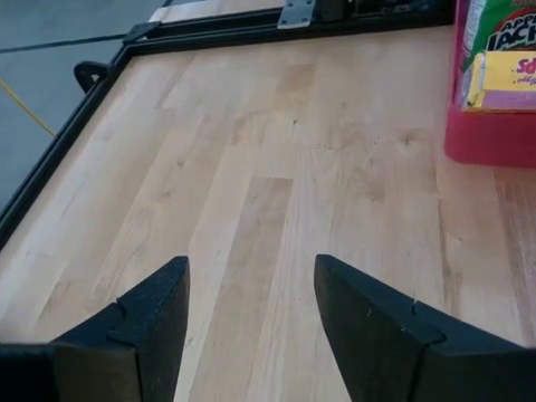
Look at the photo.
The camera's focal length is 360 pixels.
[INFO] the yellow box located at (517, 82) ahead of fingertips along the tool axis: 17.7 centimeters.
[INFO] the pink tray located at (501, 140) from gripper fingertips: 32.5 centimeters.
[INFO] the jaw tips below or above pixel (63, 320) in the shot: Above.
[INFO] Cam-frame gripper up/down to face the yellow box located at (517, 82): Up.
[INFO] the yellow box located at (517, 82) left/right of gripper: Right.
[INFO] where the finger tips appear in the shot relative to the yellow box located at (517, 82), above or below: Below.
